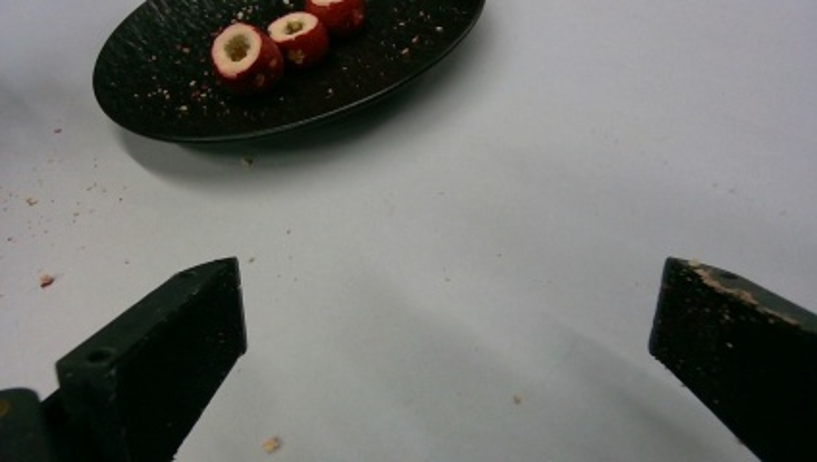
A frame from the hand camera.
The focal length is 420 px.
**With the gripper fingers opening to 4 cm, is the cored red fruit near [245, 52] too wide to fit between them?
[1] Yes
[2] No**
[2]

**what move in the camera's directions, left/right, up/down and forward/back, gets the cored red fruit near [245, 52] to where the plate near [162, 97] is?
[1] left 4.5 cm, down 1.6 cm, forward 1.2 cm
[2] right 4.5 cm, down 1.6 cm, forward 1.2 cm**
[1]

